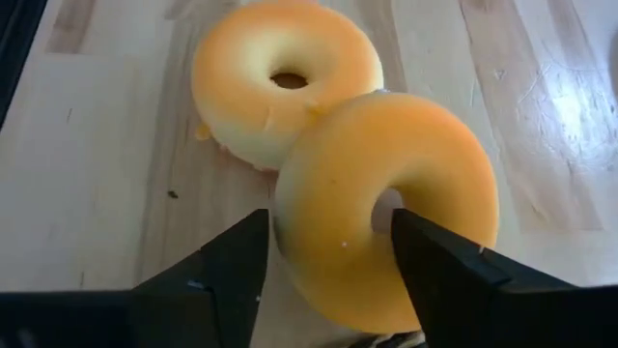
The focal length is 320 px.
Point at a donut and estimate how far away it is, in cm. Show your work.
Pixel: (391, 143)
Edge pixels: (303, 296), (460, 121)
Size in the image = √((460 − 303)² + (296 − 121)²) = 235 px
Physical size ≈ 7.6 cm
Depth = focal length × physical size ÷ size in the image = 320 × 7.6 ÷ 235 = 10.3 cm
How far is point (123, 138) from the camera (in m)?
0.14
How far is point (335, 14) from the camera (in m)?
0.14
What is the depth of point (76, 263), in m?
0.12
